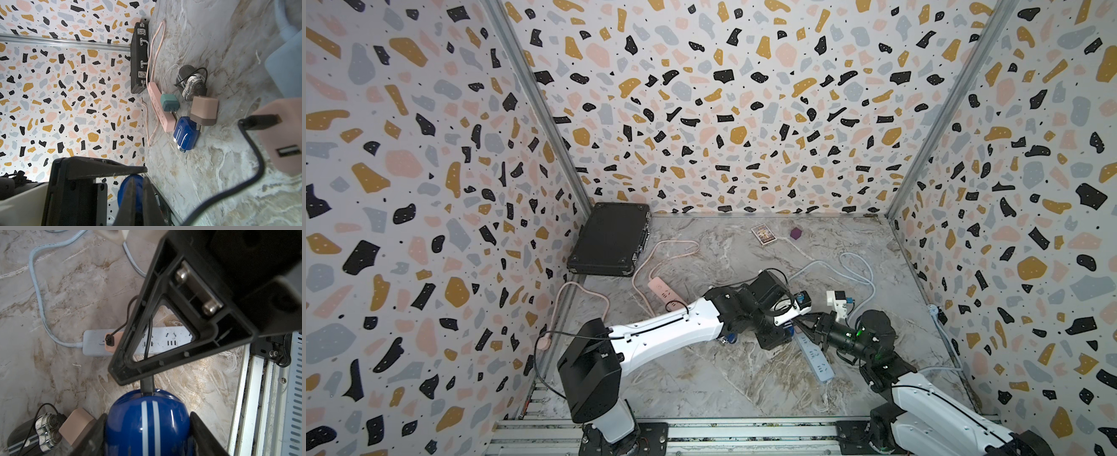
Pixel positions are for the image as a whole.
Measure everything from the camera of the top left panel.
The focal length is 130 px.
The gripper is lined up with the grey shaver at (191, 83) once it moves 9.6 cm right and 2.4 cm up.
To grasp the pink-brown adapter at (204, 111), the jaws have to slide right.
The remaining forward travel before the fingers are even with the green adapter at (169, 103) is 24.7 cm.
